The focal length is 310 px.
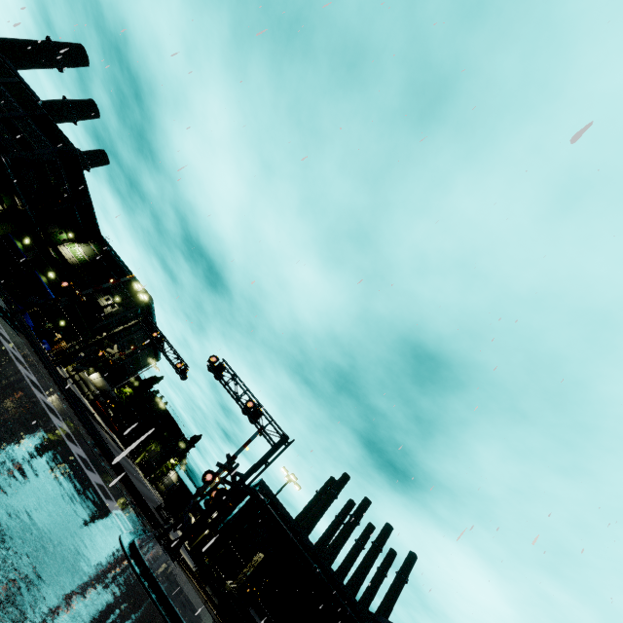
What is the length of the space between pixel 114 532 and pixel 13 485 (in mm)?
6141

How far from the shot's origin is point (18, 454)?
6.26 m

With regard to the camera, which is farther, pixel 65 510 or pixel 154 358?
pixel 154 358

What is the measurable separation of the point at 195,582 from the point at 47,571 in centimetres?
1964

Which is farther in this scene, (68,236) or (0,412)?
(68,236)

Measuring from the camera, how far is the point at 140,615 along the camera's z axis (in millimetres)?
6891

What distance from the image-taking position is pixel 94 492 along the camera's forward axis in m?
10.9

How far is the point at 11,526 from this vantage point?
4.25m

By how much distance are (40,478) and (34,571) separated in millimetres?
3288

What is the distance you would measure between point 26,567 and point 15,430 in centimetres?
440

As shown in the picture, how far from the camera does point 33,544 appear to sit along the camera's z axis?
4492 mm

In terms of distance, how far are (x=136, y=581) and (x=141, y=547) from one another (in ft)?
7.14

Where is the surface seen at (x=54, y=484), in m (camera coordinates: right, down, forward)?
(-5.93, 3.98, 7.17)

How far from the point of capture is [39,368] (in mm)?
19312

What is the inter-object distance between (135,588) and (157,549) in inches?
270

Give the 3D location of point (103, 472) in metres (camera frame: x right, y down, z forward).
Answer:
(-10.72, 8.31, 16.06)

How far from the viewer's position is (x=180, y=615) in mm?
8922

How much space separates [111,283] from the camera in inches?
902

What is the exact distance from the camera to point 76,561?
5535 millimetres

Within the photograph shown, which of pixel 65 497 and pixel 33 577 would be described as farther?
pixel 65 497

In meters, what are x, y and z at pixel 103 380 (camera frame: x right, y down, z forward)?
(-36.72, 12.12, 55.03)

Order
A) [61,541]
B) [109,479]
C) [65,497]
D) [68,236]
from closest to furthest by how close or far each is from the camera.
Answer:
[61,541]
[65,497]
[109,479]
[68,236]

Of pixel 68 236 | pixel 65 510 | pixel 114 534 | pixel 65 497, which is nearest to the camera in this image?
pixel 65 510
